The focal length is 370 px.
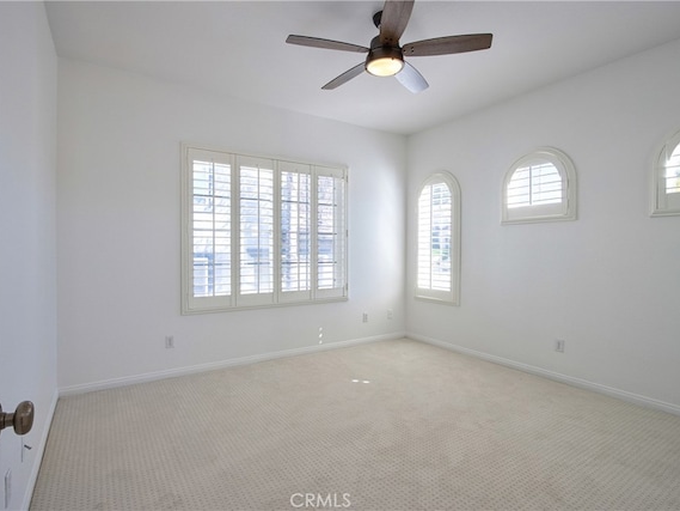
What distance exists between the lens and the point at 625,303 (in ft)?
10.2

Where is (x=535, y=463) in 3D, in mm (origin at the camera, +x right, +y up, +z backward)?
(1166, -1238, -2188)

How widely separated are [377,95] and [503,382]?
10.2 feet

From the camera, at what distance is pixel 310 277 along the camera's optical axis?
439 centimetres

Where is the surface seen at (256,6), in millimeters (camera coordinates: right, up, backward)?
(-560, 1663, -2443)

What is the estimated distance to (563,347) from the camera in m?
3.53

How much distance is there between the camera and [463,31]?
271 cm

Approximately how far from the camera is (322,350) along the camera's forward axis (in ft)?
14.7

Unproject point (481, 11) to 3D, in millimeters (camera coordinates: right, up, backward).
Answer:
(953, 1649, -2483)

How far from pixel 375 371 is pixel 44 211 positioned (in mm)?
3099

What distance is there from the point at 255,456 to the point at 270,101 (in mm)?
3378

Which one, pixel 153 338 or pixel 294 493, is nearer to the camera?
pixel 294 493

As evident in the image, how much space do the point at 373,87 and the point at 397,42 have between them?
51.8 inches

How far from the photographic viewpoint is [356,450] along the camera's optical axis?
2308 mm

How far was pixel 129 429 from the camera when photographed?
2.55m

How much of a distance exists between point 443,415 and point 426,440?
0.43 meters

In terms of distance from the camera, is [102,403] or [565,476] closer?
[565,476]

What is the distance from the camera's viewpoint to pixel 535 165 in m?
3.73

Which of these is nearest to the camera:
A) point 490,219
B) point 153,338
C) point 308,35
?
point 308,35

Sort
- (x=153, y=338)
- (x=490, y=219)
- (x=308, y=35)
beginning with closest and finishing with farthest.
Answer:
1. (x=308, y=35)
2. (x=153, y=338)
3. (x=490, y=219)

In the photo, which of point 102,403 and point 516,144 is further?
point 516,144

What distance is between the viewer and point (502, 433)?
2.53 m

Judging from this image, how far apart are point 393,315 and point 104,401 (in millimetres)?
3472
